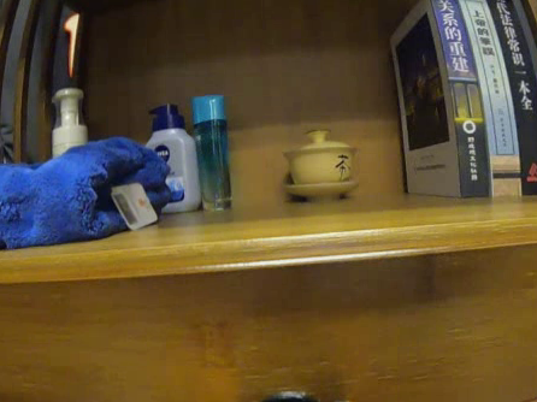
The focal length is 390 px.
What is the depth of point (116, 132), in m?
0.486
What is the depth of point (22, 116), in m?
0.330
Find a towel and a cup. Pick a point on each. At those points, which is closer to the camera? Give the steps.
Towel: pixel (36, 199), depth ≈ 18.2 cm
Cup: pixel (320, 164), depth ≈ 41.5 cm
Depths: 18.2 < 41.5
Closer to the camera: towel
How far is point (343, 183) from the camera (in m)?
0.428
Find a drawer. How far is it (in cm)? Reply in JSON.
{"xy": [282, 349], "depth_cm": 14.4}
